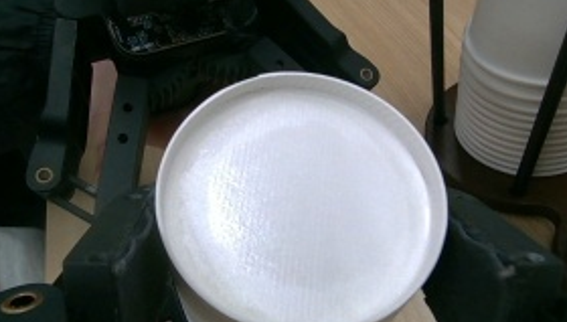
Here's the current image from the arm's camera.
please estimate depth for pixel (391,43)
Tell me briefly.
35.9 cm, roughly.
Can you measure pixel (470,266) to pixel (167,122)? Tell me briefly.
My estimate is 12.3 cm.
I'm trying to figure out if pixel (484,98) or pixel (100,219) is closer to the camera. Which? Tell me briefly.
The closer one is pixel (100,219).
nearer the camera? pixel (167,122) or pixel (470,266)
Tell me briefly.
That's pixel (470,266).
Camera-wise, pixel (142,98) or pixel (31,51), which is closer? Tell me briefly.
Pixel (142,98), by the look of it.
How far does pixel (391,43) sit from pixel (31,51)? Tell me briefly.
I'd say 25.6 cm.
Tell me the distance between pixel (142,98) and pixel (100,219). Tell me briefly.
Approximately 7.0 cm.
